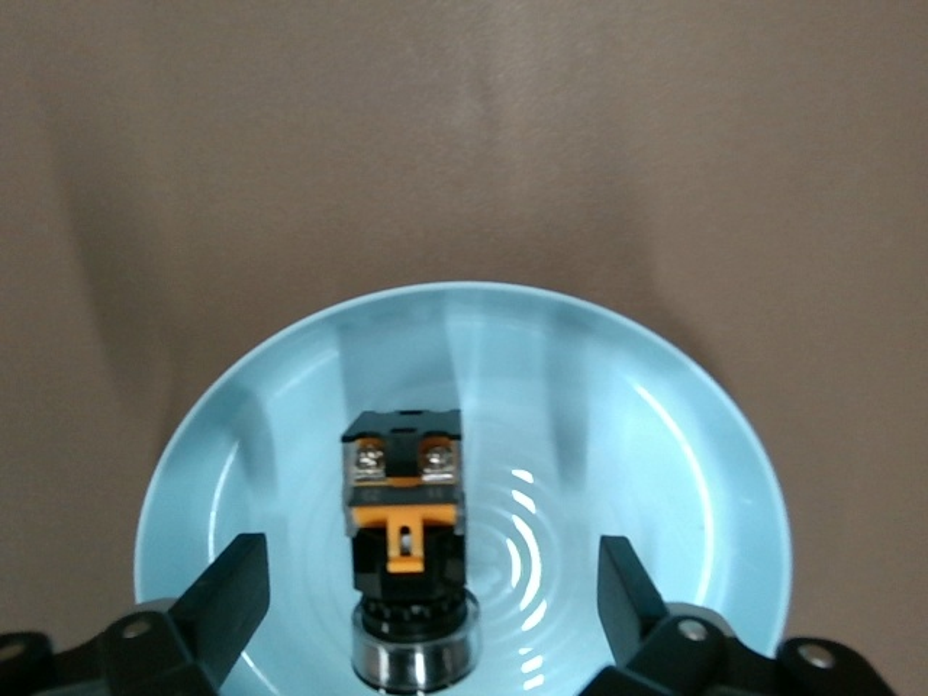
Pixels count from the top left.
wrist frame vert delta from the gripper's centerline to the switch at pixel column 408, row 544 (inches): up by 0.7
